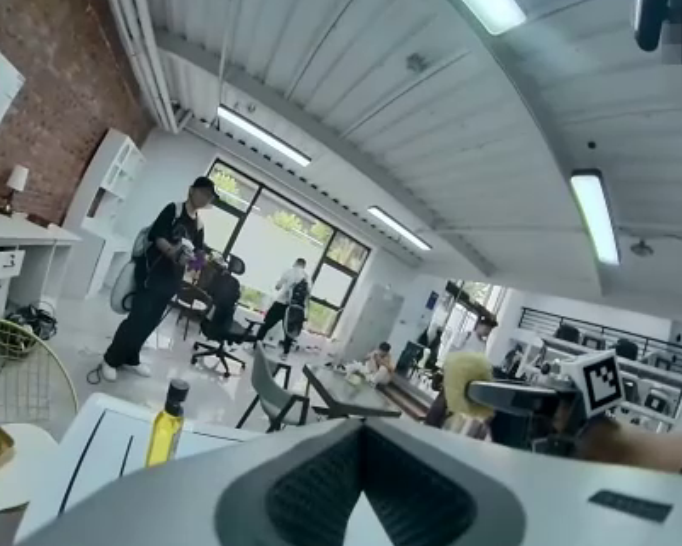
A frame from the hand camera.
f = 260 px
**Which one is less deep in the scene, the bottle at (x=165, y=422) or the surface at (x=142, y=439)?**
bottle at (x=165, y=422)

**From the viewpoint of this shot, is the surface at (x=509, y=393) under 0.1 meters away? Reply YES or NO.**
NO.

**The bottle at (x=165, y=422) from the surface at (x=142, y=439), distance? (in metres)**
0.17

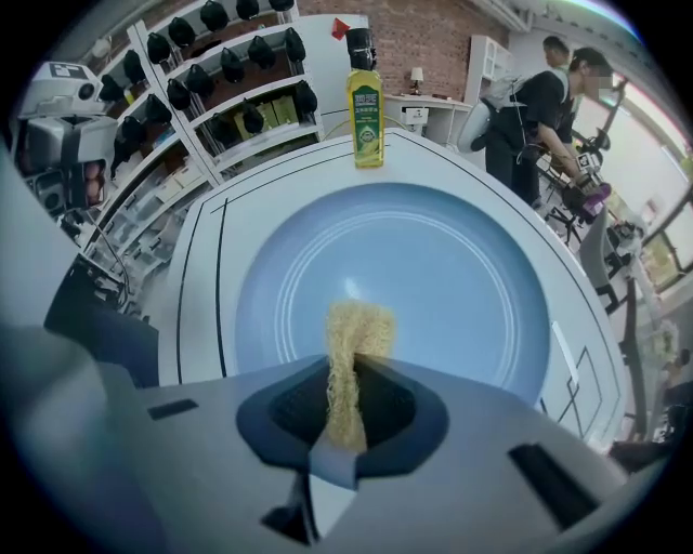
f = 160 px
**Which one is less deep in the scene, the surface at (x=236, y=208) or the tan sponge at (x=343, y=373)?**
tan sponge at (x=343, y=373)

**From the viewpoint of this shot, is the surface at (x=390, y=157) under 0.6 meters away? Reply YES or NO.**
YES.

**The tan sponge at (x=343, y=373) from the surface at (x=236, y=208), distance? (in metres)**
0.30

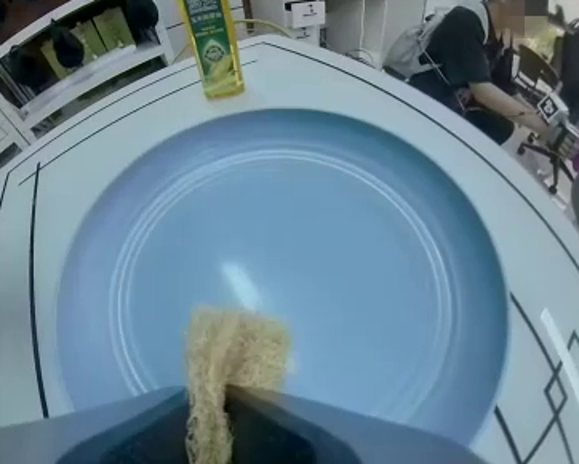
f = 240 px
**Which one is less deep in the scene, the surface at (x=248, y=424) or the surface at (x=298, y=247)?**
surface at (x=248, y=424)

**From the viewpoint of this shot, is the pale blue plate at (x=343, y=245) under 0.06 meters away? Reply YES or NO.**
NO.

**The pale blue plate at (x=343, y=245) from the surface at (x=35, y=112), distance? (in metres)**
1.73

